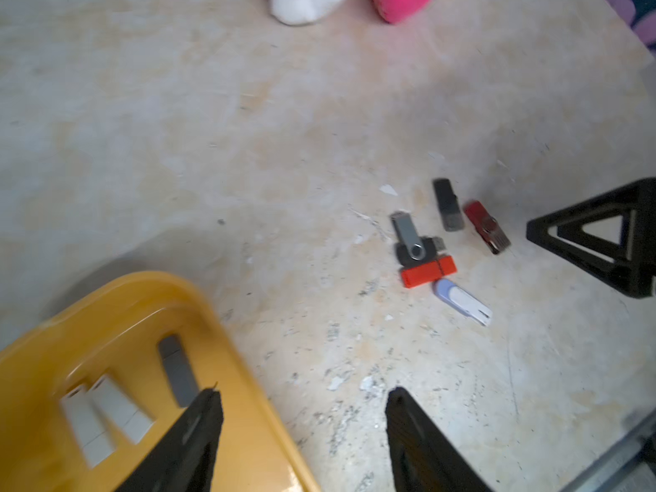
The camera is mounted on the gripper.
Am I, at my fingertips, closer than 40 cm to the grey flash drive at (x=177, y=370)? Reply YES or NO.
YES

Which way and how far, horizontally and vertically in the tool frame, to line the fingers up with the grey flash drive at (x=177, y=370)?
left: 10.8 cm, down: 10.5 cm

